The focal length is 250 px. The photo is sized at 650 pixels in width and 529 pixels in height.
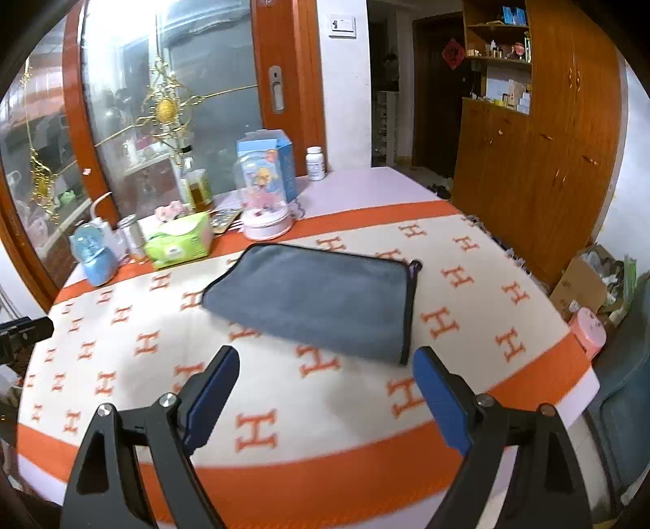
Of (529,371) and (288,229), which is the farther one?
(288,229)

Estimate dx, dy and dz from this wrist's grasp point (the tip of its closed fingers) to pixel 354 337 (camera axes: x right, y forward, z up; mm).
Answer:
(33, 161, -32)

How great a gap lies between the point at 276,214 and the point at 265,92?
1.504 feet

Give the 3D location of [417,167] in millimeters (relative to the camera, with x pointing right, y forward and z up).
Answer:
(1272, 3020, 1554)

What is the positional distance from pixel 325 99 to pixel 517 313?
0.758m

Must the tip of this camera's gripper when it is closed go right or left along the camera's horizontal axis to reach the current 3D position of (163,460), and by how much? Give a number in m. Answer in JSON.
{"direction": "left", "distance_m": 0.045}

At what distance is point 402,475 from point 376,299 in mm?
234

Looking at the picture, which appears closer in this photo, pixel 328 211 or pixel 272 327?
pixel 272 327

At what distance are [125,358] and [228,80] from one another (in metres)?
0.771

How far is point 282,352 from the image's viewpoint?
305 mm

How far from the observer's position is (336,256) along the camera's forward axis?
42.5cm

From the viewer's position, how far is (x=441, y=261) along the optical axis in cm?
41.7

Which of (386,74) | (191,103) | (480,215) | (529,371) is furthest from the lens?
(386,74)

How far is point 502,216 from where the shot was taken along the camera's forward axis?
155.2 centimetres

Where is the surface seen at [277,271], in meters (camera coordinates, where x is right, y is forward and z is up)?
(-0.080, 0.407, 0.015)

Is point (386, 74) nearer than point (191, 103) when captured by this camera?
No

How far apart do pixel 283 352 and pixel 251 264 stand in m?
0.178

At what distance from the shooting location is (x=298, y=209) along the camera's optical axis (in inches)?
23.12

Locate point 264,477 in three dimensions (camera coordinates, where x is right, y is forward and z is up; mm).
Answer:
(-63, 189, -202)

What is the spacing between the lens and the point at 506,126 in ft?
3.965

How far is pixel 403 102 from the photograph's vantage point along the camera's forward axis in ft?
8.389

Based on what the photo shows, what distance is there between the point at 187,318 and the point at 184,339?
0.042 meters

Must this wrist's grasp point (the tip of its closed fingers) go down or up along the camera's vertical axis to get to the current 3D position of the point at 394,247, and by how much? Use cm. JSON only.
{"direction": "up", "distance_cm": 9.7}

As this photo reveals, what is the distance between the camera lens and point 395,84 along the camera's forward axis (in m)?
2.437

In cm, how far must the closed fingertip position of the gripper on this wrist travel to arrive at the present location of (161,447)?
9.6

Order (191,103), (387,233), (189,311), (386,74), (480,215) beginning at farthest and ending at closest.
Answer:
(386,74) → (480,215) → (191,103) → (387,233) → (189,311)

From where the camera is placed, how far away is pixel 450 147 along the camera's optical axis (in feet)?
7.596
